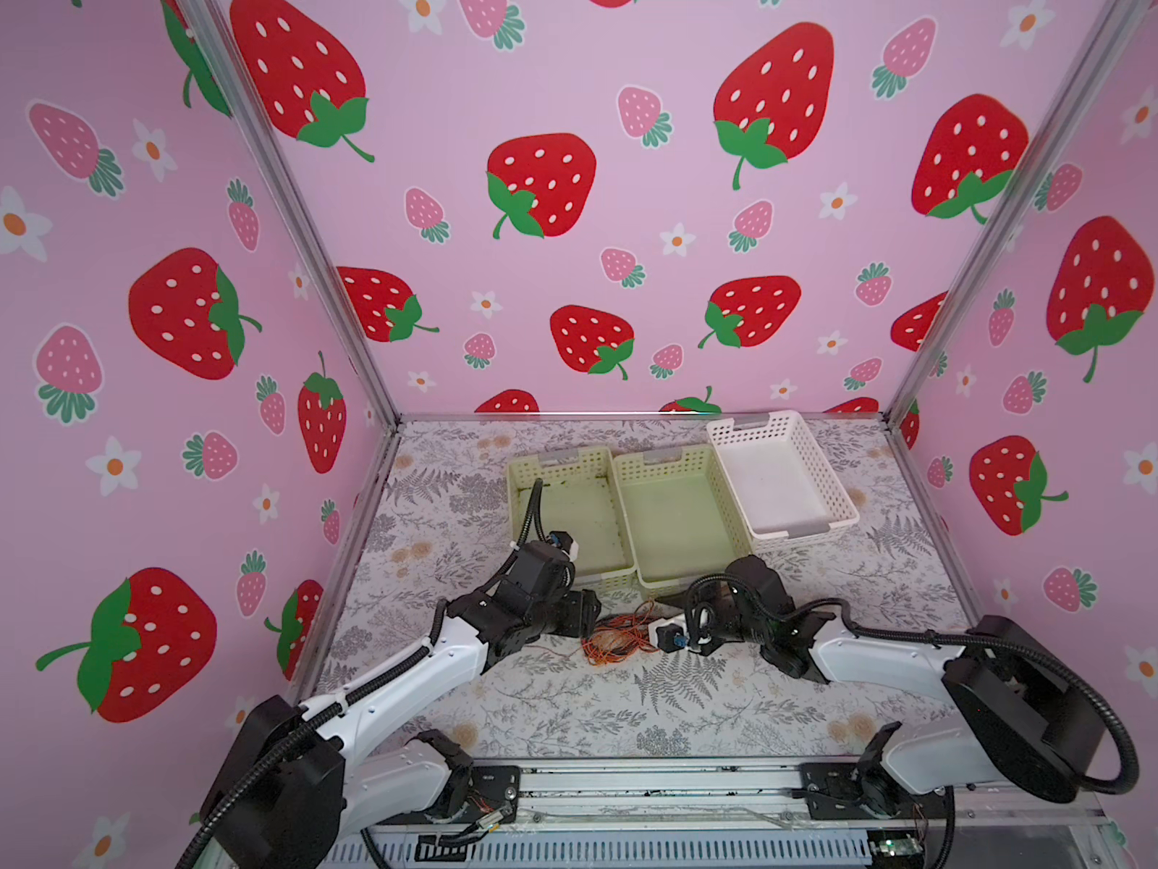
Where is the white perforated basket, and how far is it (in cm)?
(775, 481), 112.8 cm
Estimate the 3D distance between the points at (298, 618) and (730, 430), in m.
0.897
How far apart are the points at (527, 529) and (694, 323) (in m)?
0.628
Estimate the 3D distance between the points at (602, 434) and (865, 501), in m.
0.577
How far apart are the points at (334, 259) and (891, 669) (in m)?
1.084
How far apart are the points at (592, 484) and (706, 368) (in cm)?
36.3
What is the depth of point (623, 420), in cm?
123.0
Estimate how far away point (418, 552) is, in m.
1.016
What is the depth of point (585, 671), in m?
0.869
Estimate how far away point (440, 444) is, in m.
1.187
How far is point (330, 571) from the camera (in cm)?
102.8
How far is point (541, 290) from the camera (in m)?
1.031
